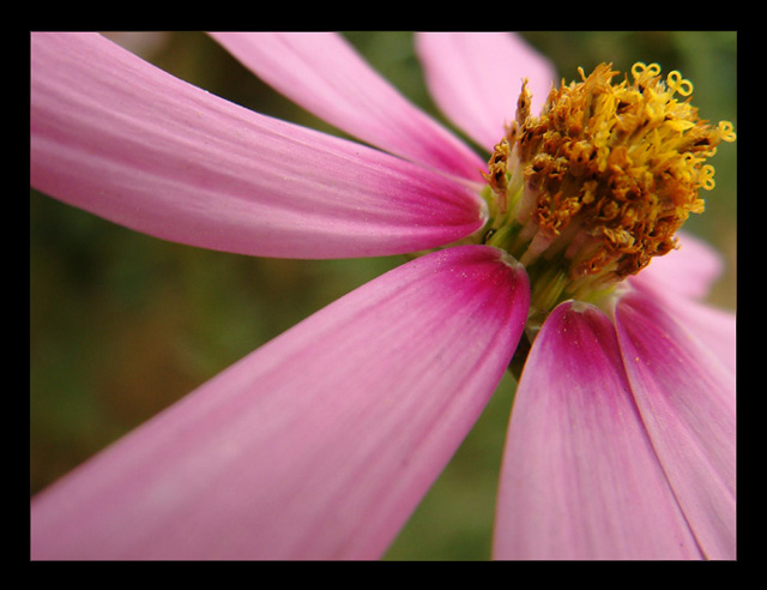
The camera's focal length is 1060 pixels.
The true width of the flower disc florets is one centimetre.
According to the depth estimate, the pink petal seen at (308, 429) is five centimetres from the camera.
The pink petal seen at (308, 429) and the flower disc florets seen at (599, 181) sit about two centimetres from each other.
